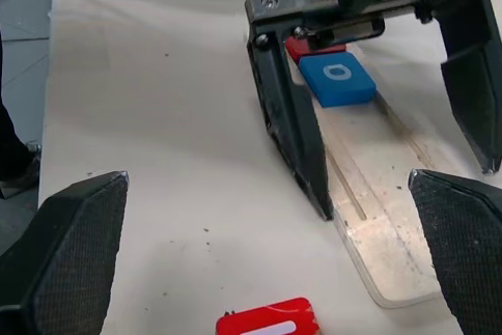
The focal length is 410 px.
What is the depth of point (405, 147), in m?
0.181
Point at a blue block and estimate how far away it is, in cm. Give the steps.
Position in the image: (337, 79)
Opposite edges: (308, 82), (368, 75)
Apparent span = sqrt((368 - 308)^2 + (82 - 75)^2) = 60 px
Actual span ≈ 3.1 cm
Distance = focal length * actual span / apparent span = 410 * 3.1 / 60 = 21.2 cm
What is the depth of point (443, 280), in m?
0.088
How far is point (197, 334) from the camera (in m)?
0.126
